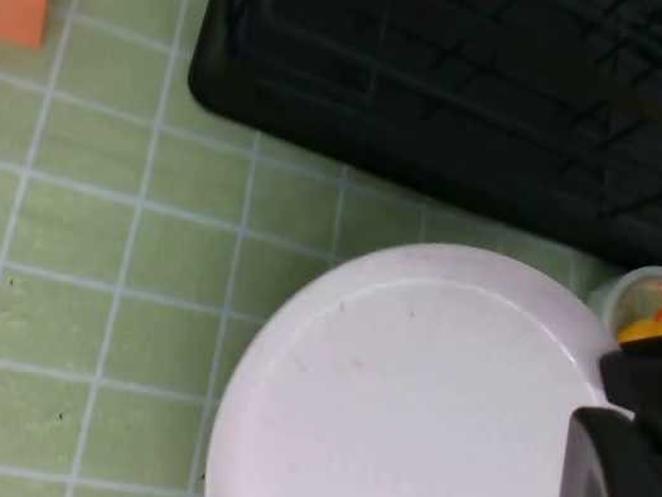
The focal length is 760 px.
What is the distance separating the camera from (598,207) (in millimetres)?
429

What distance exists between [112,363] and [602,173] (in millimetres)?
287

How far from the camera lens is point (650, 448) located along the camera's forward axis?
95mm

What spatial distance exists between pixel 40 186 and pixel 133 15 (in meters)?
0.101

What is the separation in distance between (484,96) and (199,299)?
0.193 meters

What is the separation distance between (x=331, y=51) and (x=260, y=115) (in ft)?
0.161

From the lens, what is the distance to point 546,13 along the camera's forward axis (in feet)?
1.522

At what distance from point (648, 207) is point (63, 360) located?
0.331 metres

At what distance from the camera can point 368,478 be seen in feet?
1.008

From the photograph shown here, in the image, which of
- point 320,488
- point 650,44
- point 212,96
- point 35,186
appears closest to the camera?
point 320,488

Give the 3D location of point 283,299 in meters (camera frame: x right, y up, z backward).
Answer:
(-0.023, -0.025, -0.371)

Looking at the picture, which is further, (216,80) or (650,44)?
(650,44)

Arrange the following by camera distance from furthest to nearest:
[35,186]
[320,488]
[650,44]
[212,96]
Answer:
1. [650,44]
2. [212,96]
3. [35,186]
4. [320,488]

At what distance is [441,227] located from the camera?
418 mm

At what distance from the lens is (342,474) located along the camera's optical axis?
304mm

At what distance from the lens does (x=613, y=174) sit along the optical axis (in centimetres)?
44.2

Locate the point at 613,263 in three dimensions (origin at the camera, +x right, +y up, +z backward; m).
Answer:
(0.168, -0.009, -0.456)

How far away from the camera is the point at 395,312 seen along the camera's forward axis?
308 mm

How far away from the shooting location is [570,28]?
0.469 m

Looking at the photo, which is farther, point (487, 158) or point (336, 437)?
point (487, 158)

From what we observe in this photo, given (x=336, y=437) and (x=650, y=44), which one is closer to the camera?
(x=336, y=437)

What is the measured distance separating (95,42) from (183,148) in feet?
0.212

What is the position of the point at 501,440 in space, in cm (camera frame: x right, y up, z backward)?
(7.2, -8.1, -32.0)
